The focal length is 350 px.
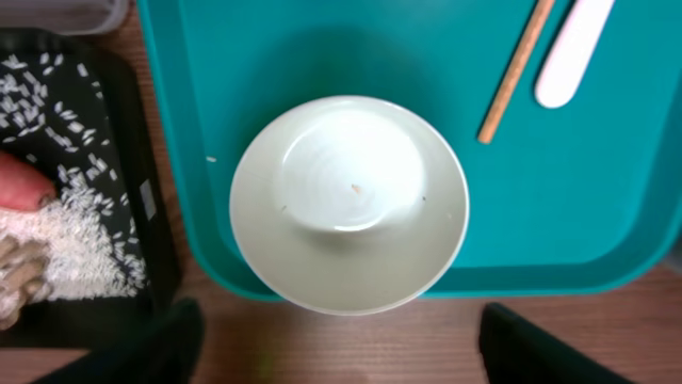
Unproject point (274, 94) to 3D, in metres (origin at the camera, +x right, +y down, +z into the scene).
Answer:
(-0.039, -0.056, 0.198)

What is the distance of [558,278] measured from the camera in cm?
22.7

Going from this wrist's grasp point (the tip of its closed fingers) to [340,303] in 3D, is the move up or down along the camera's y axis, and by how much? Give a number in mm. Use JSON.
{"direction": "down", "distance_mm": 28}

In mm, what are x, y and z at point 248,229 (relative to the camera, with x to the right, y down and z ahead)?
(-50, 20, 184)

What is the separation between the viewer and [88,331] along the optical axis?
9.51 inches

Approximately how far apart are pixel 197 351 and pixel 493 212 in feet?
0.616

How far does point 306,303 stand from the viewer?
0.622 feet

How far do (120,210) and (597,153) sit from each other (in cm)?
30.2

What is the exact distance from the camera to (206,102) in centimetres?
20.0

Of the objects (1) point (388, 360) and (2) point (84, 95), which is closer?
(2) point (84, 95)

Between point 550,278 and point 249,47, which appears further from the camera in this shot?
point 550,278

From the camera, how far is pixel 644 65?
187mm

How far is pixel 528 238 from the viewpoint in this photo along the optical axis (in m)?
0.226

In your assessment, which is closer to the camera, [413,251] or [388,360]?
[413,251]

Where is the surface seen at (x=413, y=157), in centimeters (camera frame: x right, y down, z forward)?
(4.2, -2.1, 20.3)

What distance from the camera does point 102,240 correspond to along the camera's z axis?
9.28 inches

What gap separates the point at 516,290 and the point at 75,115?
0.294 metres

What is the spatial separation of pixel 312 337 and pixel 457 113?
193 millimetres

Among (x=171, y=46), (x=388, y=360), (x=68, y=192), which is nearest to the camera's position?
(x=171, y=46)

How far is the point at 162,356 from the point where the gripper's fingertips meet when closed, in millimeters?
43

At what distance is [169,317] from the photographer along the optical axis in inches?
3.09

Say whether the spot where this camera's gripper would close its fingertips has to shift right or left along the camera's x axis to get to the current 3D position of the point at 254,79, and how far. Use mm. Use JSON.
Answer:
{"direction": "left", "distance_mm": 49}

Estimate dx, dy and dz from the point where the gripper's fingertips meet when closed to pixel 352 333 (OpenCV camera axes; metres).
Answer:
(0.009, 0.073, 0.168)

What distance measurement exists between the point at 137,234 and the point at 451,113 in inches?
7.38

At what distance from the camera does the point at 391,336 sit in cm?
26.4

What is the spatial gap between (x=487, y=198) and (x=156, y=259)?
8.18 inches

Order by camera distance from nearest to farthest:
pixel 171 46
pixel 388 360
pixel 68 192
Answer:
1. pixel 171 46
2. pixel 68 192
3. pixel 388 360
